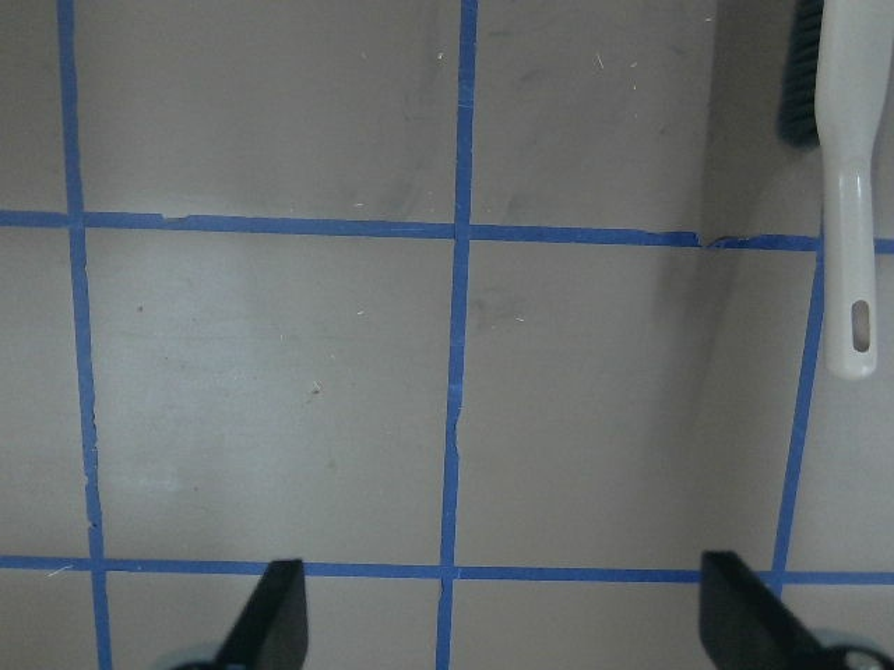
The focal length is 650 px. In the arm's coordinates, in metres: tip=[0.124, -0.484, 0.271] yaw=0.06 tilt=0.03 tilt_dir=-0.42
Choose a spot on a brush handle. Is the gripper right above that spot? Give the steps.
Brush handle: pixel (858, 27)
Going straight down, the gripper lands at: (459, 375)
Offset right in the image ≈ 0.216 m
Offset up in the image ≈ 0.195 m
Image right, in the arm's axes = (cos(yaw), sin(yaw)) = (cos(0.06), sin(0.06)) = (0.998, 0.060)
Image up, in the arm's axes = (-sin(yaw), cos(yaw)) = (-0.060, 0.998)
Move = offset right × image right + offset up × image up = 0.216 × (0.998, 0.060) + 0.195 × (-0.060, 0.998) = (0.204, 0.208) m
New position = tip + move = (0.124, -0.484) + (0.204, 0.208) = (0.328, -0.276) m
Length of the move = √(0.204² + 0.208²) = 0.291 m
Lined up (within 0.02 m)? 0.291 ≥ 0.02, so no
